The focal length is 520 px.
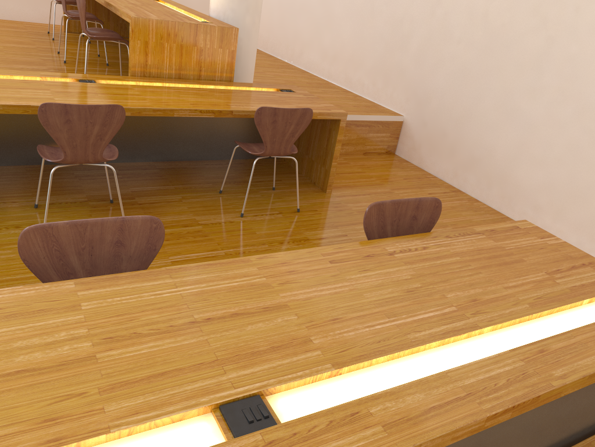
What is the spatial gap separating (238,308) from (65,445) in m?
0.53

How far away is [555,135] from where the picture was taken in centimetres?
358

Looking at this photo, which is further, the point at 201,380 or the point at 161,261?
the point at 161,261

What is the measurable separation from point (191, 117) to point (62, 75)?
2.98ft

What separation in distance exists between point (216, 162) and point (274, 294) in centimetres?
273

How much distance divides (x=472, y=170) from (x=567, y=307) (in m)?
2.75

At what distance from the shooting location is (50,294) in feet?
4.13

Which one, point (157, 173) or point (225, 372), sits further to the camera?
point (157, 173)

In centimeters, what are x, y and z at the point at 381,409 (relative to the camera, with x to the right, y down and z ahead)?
(18, 39, 109)

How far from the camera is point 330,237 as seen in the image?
315 cm

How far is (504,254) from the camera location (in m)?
1.89

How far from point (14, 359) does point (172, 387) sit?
1.07 ft

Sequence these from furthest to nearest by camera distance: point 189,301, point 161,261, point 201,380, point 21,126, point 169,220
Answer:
point 21,126 → point 169,220 → point 161,261 → point 189,301 → point 201,380

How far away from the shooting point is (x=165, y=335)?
119 cm

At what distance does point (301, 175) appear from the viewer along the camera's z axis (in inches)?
159

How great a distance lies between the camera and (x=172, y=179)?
3.56 m

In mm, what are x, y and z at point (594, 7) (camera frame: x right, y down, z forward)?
(1893, -1375, 3282)

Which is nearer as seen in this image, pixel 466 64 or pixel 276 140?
pixel 276 140

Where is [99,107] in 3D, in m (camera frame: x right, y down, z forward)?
(-0.95, -0.55, 2.46)

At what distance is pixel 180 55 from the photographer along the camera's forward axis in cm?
360

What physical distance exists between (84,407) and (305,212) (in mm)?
2526

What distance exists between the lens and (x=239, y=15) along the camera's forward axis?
13.5ft

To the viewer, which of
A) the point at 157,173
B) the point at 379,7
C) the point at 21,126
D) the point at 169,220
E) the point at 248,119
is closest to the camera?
the point at 169,220
